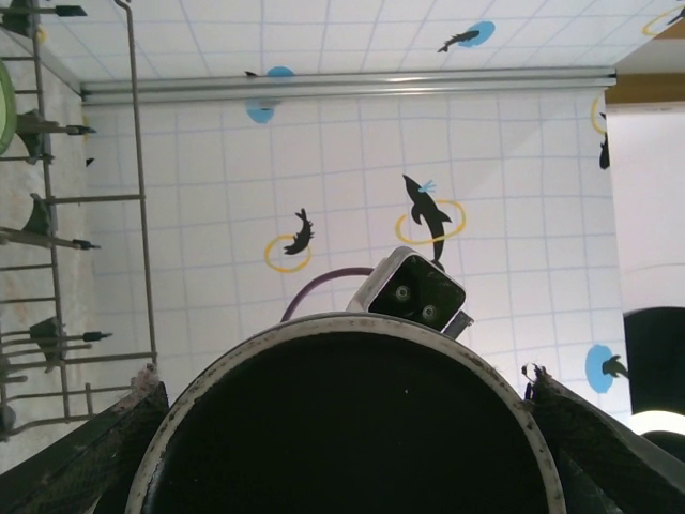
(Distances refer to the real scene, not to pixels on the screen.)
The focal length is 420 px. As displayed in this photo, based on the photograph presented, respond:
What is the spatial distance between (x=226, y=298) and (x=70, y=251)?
24.7 centimetres

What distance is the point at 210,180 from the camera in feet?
2.377

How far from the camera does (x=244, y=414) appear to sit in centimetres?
8.5

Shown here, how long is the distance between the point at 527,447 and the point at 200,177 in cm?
72.1

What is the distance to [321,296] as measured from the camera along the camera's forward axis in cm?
74.6

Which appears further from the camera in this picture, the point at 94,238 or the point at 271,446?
the point at 94,238

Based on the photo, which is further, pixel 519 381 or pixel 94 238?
pixel 519 381

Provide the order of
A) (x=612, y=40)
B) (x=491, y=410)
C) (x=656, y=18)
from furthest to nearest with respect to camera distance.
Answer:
(x=612, y=40) > (x=656, y=18) > (x=491, y=410)

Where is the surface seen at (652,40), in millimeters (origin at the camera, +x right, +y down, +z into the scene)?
(547, -384, 731)

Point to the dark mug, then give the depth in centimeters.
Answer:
[353, 429], 8.7 centimeters

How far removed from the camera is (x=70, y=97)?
0.594 metres

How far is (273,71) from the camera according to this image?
27.55 inches

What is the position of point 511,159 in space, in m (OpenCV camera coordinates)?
(0.323, -0.190, 0.795)

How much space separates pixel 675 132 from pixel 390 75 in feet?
2.190

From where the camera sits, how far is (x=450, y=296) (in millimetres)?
218

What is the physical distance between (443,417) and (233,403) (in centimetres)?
4.3

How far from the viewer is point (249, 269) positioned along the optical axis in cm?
73.0

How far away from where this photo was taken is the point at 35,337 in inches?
14.76
